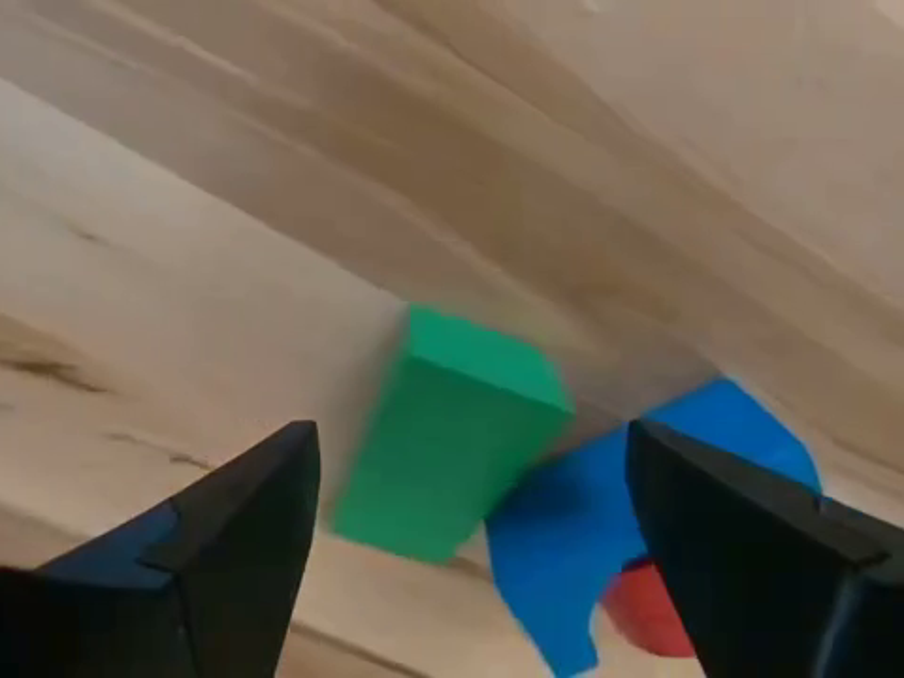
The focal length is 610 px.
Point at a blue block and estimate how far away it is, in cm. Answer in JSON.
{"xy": [564, 530], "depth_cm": 12.1}
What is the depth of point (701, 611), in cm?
8.4
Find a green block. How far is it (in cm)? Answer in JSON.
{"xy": [475, 407], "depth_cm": 11.7}
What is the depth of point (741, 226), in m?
0.12
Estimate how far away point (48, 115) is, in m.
0.11
